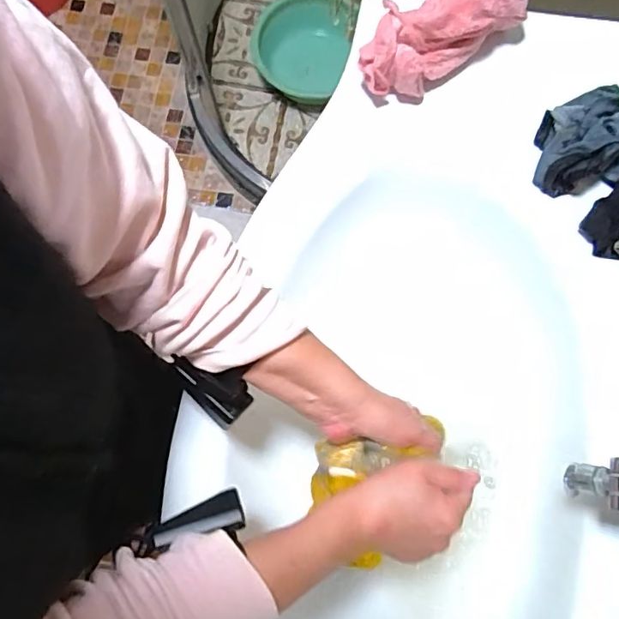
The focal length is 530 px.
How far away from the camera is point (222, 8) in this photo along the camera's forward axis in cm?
176.5

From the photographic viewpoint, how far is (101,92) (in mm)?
294

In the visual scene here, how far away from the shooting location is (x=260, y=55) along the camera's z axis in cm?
166.7

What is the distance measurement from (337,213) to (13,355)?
0.41m

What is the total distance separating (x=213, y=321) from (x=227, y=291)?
2.5 cm

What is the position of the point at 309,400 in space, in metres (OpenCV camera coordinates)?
(0.000, 0.074, 0.427)

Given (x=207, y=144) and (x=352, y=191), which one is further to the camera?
(x=207, y=144)

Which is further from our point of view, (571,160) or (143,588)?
(571,160)

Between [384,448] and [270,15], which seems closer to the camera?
[384,448]

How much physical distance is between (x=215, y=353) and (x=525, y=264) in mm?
366

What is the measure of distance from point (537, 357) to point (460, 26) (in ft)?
1.17

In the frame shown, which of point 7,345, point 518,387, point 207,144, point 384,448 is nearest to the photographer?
point 7,345

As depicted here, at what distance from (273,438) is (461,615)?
0.28m

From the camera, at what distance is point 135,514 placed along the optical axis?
0.45m

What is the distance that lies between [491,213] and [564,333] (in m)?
0.15

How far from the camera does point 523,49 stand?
0.62m

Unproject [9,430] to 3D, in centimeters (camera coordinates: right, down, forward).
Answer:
(-14.5, 5.8, 25.4)

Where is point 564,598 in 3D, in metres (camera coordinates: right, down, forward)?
(0.264, 0.300, 0.542)

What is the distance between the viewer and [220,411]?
1.386 ft

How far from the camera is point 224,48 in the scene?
5.586ft

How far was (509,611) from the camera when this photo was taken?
552mm

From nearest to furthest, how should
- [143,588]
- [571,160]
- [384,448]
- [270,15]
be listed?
[143,588], [384,448], [571,160], [270,15]

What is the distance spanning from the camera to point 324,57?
163.9 centimetres
